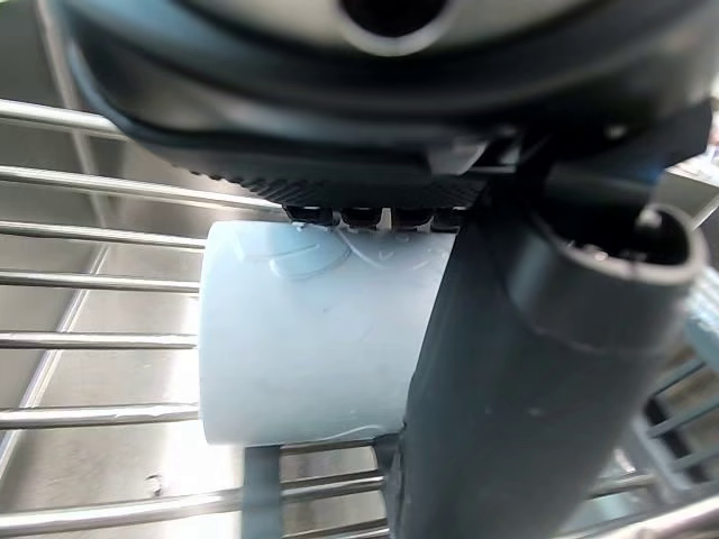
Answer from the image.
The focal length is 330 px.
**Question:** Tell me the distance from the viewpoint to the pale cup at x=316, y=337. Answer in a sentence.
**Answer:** The pale cup at x=316, y=337 sits 0.084 m from the camera.

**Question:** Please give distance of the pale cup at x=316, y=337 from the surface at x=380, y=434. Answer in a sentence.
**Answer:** Measured point to point, the pale cup at x=316, y=337 and the surface at x=380, y=434 are 0.038 m apart.

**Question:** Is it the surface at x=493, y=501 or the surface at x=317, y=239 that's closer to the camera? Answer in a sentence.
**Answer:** Depth-wise, of the surface at x=493, y=501 and the surface at x=317, y=239, the nearer is the surface at x=493, y=501.

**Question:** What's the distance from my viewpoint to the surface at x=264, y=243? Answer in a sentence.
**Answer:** Looking through the camera, the surface at x=264, y=243 is about 0.087 m away.

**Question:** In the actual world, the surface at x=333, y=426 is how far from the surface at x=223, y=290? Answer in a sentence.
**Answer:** As the crow flies, the surface at x=333, y=426 to the surface at x=223, y=290 is 0.048 m.

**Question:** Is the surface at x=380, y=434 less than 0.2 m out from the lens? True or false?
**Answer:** true

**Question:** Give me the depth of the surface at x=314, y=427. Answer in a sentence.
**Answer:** The range from the camera to the surface at x=314, y=427 is 0.094 m.

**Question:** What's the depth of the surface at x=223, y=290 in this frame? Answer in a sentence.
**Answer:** The picture puts the surface at x=223, y=290 at a depth of 0.081 m.

